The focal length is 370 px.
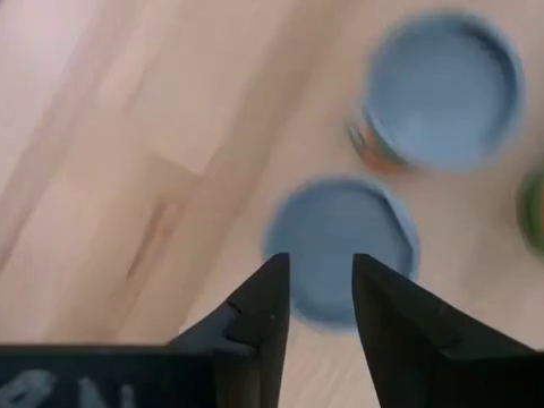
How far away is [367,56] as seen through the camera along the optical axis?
20.4 centimetres

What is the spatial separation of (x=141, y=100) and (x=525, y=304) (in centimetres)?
27.2

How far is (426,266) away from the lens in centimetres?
20.5

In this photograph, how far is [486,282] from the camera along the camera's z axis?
20.4 centimetres

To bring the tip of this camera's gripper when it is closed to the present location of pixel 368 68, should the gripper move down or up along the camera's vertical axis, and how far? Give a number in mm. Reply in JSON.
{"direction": "up", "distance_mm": 74}

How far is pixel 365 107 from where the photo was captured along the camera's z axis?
153mm

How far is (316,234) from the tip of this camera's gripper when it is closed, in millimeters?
50

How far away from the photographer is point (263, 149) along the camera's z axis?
0.25 m

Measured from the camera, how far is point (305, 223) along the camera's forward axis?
15.7 centimetres

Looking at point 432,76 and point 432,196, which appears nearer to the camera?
point 432,76

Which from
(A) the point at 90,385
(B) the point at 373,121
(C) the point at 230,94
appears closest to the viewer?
(A) the point at 90,385

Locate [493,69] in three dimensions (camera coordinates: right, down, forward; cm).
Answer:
(9.4, -5.7, 15.1)

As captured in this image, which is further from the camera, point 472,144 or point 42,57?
point 42,57

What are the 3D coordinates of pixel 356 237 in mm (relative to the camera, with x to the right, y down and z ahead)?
(36, 14, 157)

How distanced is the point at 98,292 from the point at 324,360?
16.3 centimetres

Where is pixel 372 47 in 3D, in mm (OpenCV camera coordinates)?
(56, -88, 204)

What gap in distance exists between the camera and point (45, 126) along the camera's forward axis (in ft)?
0.85

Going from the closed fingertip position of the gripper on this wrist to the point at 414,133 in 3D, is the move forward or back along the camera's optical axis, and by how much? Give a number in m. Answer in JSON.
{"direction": "forward", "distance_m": 0.046}

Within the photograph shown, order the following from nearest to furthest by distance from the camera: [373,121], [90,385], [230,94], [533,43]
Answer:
1. [90,385]
2. [373,121]
3. [533,43]
4. [230,94]

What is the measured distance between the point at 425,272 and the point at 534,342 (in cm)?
7.5

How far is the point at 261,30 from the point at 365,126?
5.11 inches

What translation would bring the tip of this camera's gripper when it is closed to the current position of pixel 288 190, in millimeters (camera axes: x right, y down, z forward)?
(-5, -26, 100)

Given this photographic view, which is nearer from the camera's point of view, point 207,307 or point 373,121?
point 373,121

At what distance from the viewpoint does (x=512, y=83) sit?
148 millimetres

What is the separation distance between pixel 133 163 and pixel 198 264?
3.27 inches

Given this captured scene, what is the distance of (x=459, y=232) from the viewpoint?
0.669 feet

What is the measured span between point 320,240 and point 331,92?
92 millimetres
